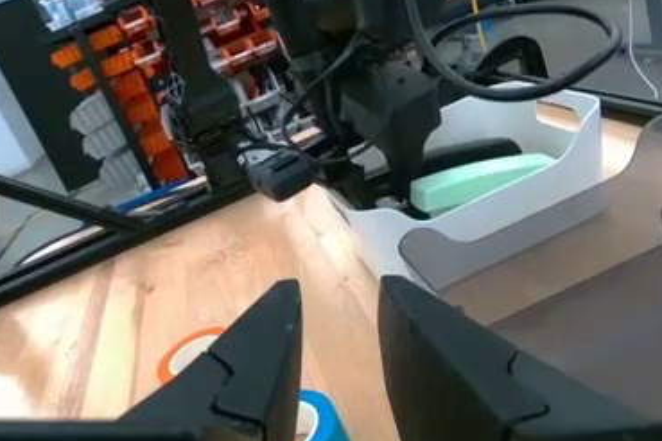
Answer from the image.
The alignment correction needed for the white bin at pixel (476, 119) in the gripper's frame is 6 inches right and 2 inches down.
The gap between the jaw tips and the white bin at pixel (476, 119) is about 18 inches.
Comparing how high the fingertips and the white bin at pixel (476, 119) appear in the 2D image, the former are lower.
